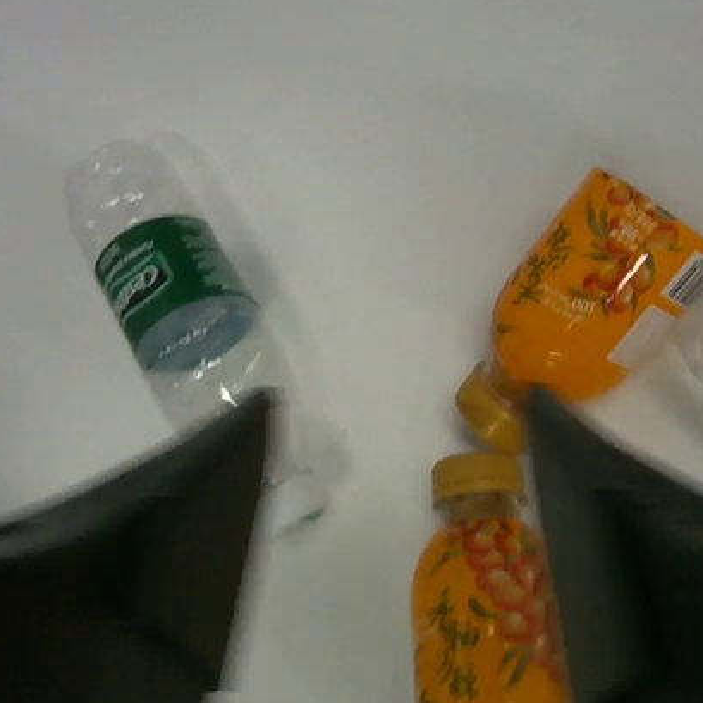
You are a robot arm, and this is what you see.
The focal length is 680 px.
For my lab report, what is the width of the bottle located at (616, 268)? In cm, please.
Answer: approximately 5.8cm
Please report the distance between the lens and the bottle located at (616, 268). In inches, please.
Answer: approximately 9.6in
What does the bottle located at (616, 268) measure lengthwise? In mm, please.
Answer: approximately 116mm
